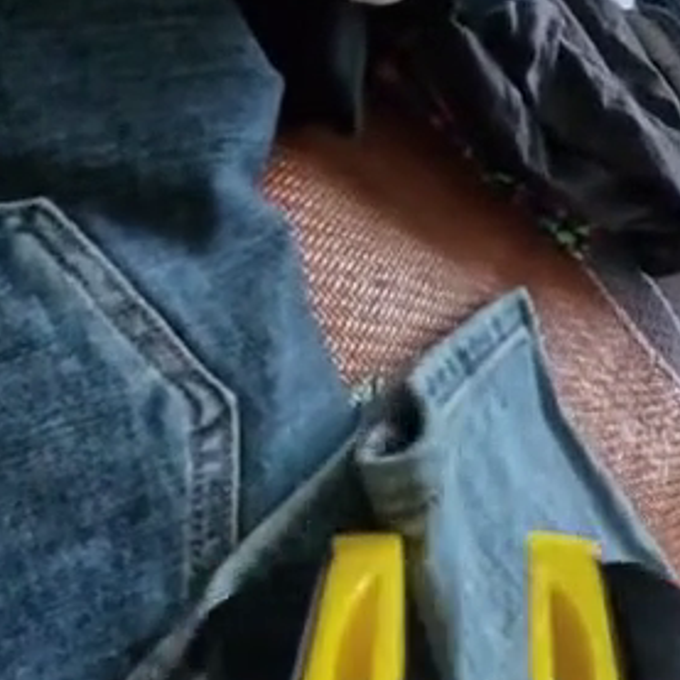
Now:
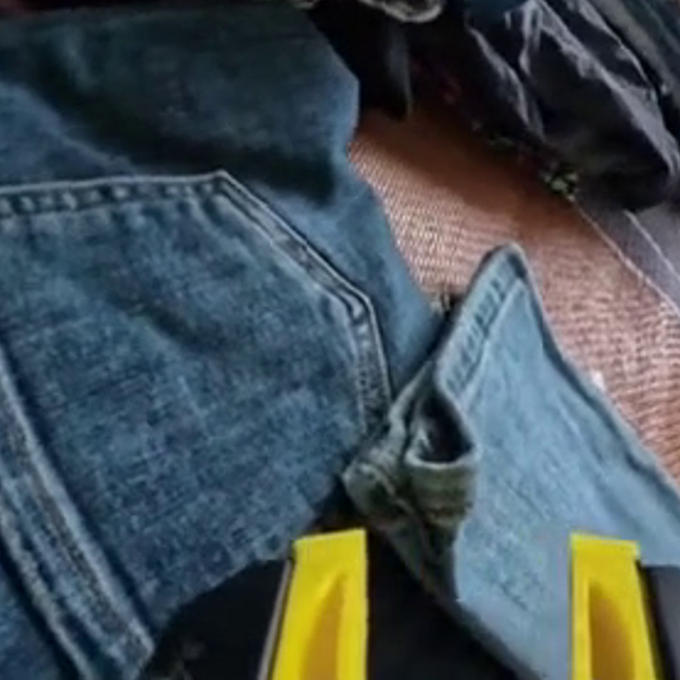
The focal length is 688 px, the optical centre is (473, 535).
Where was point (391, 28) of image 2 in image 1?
[341, 11]
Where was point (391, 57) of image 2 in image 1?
[340, 53]
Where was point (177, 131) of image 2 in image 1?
out of view
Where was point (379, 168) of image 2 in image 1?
[315, 200]
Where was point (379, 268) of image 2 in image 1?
[263, 349]
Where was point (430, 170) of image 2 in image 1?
[390, 207]
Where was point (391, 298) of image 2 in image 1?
[272, 394]
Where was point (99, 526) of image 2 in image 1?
out of view
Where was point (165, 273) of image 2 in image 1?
out of view
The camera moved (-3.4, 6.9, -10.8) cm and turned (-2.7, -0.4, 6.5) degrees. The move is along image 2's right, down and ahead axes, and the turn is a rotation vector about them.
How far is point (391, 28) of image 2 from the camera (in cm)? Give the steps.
Same point in image 1: (341, 11)
Lens distortion: too large to triangulate
Depth by eye ≈ 35.1 cm
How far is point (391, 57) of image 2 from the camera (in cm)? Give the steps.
Same point in image 1: (340, 53)
Lens distortion: too large to triangulate
Depth by eye ≈ 35.9 cm
